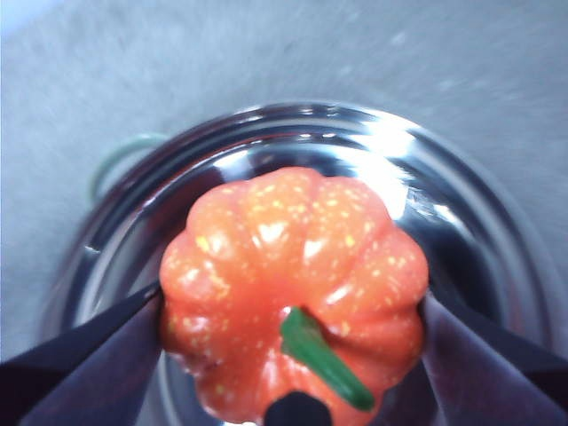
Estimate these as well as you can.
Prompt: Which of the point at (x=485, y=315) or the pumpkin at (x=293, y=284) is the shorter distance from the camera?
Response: the pumpkin at (x=293, y=284)

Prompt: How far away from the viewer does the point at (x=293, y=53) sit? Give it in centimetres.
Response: Close to 44.7 centimetres.

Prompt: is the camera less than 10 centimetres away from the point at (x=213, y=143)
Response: no

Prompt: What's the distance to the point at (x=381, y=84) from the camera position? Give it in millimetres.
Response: I'd say 408 millimetres.

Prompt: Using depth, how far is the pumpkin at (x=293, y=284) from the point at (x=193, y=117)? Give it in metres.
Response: ~0.362 metres

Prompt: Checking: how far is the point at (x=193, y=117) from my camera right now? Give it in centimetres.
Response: It's roughly 42.4 centimetres from the lens.

